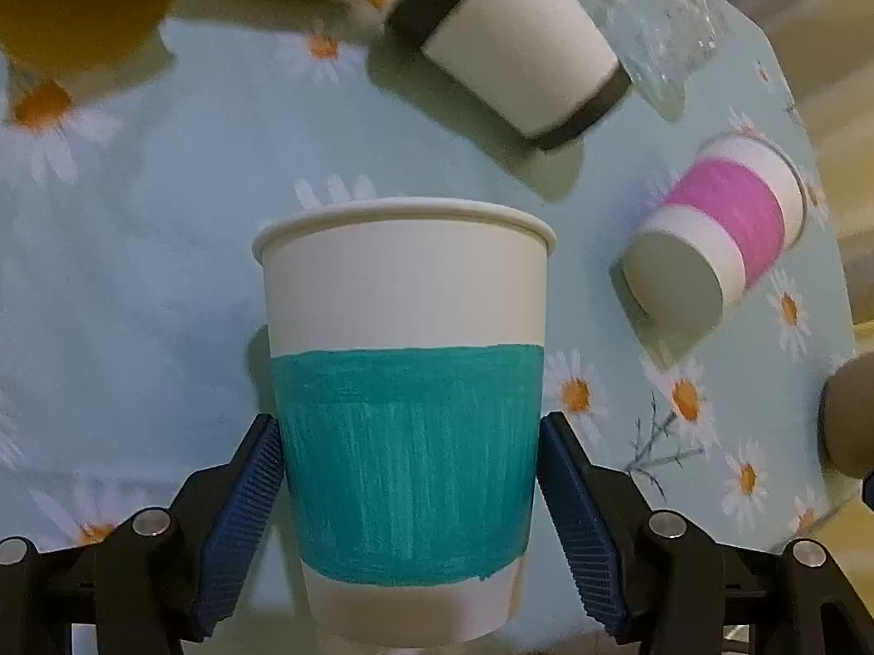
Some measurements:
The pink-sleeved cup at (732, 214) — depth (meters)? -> About 0.188 meters
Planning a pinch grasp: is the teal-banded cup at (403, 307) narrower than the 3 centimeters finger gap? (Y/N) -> N
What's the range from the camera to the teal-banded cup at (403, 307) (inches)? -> About 3.7 inches
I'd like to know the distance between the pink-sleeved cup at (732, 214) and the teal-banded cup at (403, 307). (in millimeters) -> About 172 millimeters
